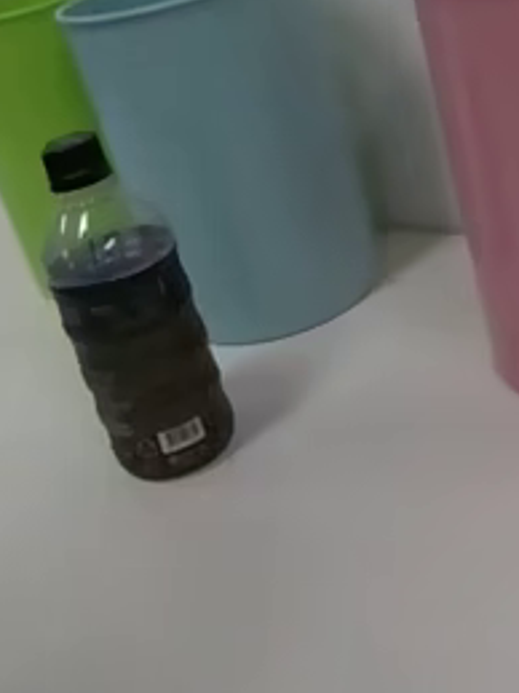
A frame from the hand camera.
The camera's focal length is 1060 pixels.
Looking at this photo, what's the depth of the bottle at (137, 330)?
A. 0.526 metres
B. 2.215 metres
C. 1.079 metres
A. 0.526 metres

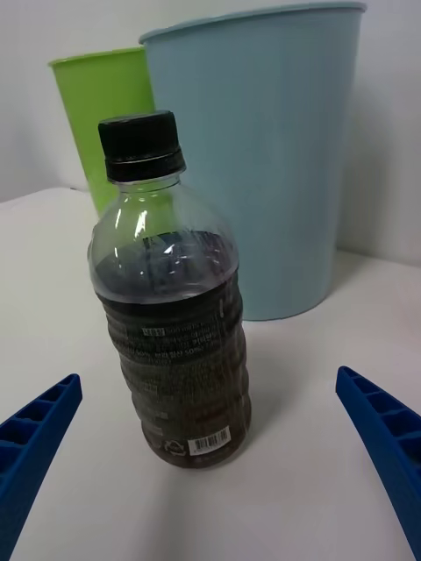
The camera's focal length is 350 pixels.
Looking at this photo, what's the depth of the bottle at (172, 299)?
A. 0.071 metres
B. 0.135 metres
B. 0.135 metres

